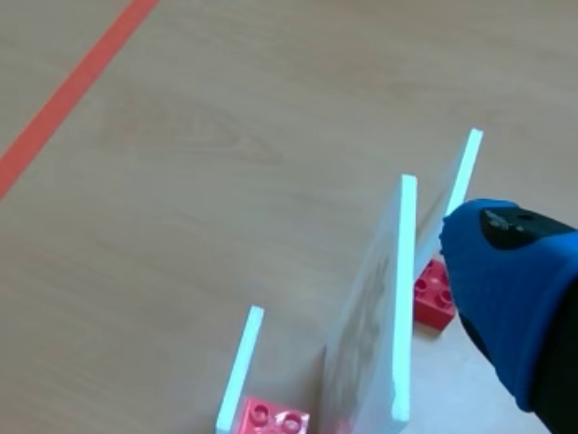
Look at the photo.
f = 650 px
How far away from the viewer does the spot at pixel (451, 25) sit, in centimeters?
Close to 55.6 cm.
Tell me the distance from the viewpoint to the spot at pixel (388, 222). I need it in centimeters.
I'd say 24.9 cm.
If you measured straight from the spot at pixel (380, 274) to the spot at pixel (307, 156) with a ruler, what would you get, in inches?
It's about 8.3 in.
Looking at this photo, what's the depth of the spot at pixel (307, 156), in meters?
About 0.449 m from the camera.
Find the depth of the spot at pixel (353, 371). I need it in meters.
Looks like 0.266 m.
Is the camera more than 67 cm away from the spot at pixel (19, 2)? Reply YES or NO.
NO.
